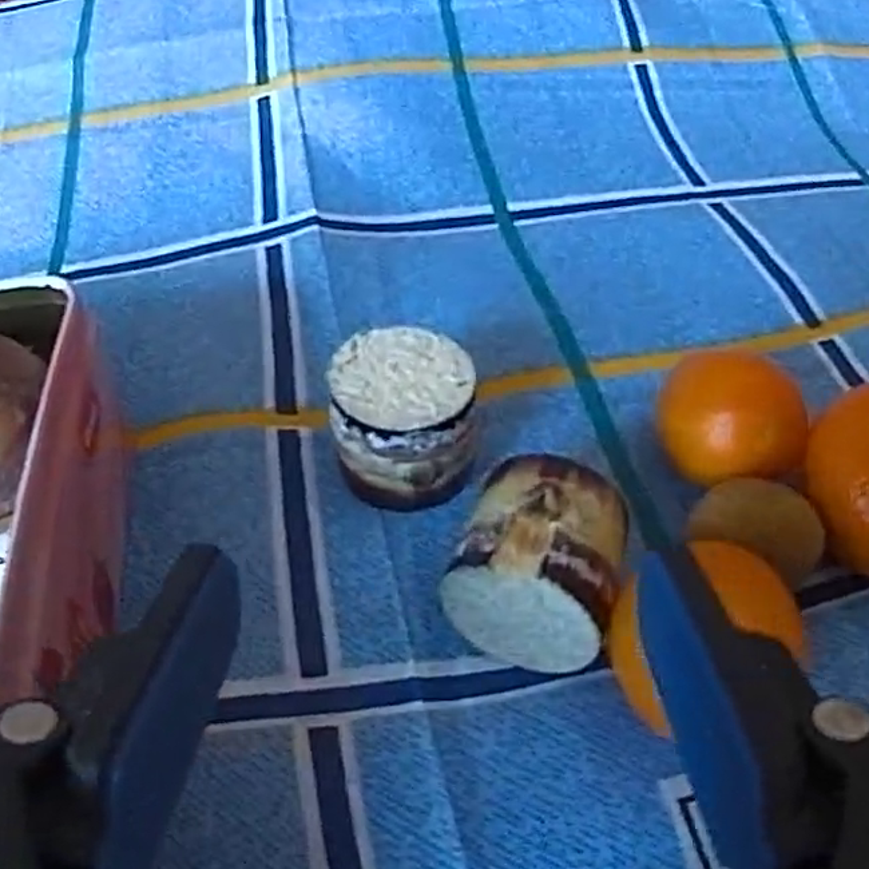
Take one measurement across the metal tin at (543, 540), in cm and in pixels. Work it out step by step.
Actual size ~ 4.1 cm
Edge pixels: (506, 661), (569, 460)
Size in pixels = sqrt((569 - 506)**2 + (661 - 460)**2) = 211 px
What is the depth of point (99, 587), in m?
0.155
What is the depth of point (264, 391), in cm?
21.6
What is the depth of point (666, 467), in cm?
19.4
